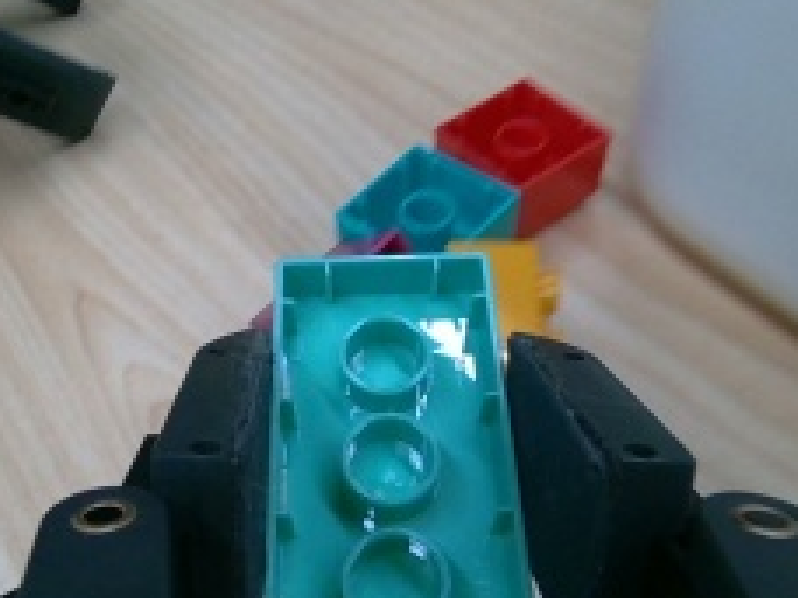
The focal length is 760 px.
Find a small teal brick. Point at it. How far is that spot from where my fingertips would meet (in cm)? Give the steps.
Where the fingertips would meet: pixel (387, 414), depth ≈ 11.2 cm
Small teal brick: pixel (435, 201), depth ≈ 18.4 cm
Forward = object depth − fingertip depth = 18.4 − 11.2 = 7.2 cm
Right of the fingertips ≈ 1.7 cm
Down from the fingertips ≈ -4.8 cm
Total distance = √(forward² + right² + down²) = √(7.2² + 1.7² + (-4.8)²) = 8.8 cm
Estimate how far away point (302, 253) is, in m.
0.21
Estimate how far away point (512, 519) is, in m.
0.09
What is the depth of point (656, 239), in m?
0.20
